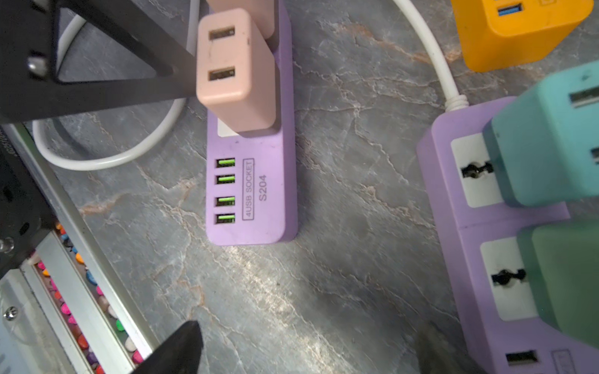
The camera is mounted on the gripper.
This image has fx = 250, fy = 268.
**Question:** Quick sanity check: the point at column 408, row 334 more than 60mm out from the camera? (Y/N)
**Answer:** Y.

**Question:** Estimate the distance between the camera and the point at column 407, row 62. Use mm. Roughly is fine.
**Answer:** ~170mm.

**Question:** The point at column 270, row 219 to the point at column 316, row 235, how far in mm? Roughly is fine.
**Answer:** ~38mm.

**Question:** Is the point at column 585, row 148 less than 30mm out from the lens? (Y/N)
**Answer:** N.

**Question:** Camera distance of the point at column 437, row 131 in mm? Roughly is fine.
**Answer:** ~131mm.

